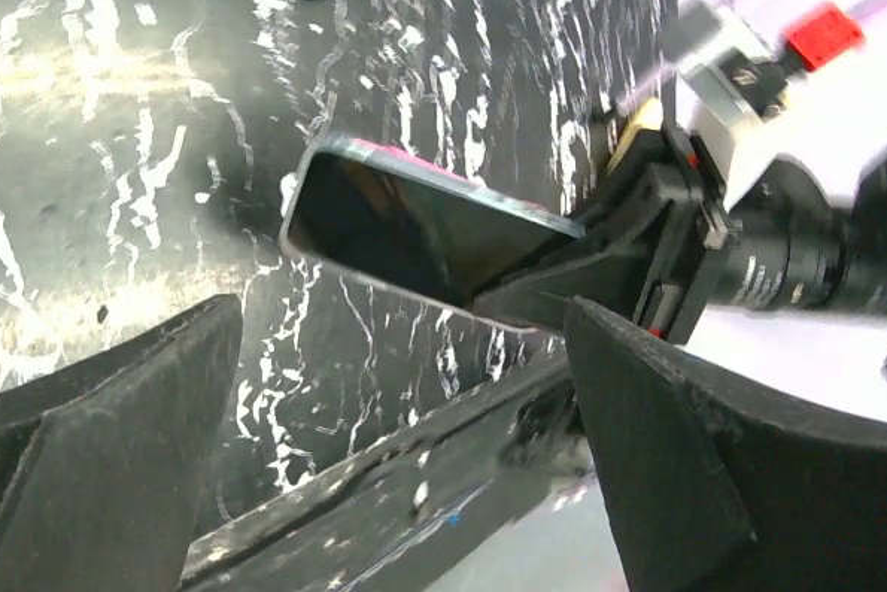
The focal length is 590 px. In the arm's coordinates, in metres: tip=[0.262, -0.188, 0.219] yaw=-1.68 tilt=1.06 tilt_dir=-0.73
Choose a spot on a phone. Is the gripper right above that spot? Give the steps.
Phone: pixel (401, 225)
Spot straight below the gripper: (116, 250)
Gap right in the picture ≈ 0.097 m
Gap up in the picture ≈ 0.013 m
Picture right, in the arm's axes = (cos(yaw), sin(yaw)) = (cos(-1.68), sin(-1.68)) = (-0.109, -0.994)
Picture up, in the arm's axes = (-sin(yaw), cos(yaw)) = (0.994, -0.109)
Move = gap right × picture right + gap up × picture up = 0.097 × (-0.109, -0.994) + 0.013 × (0.994, -0.109) = (0.002, -0.098) m
Target = tip + move = (0.262, -0.188) + (0.002, -0.098) = (0.264, -0.286) m
Length of the move = √(0.002² + (-0.098)²) = 0.098 m
Lined up (within 0.02 m)? 0.098 ≥ 0.02, so no
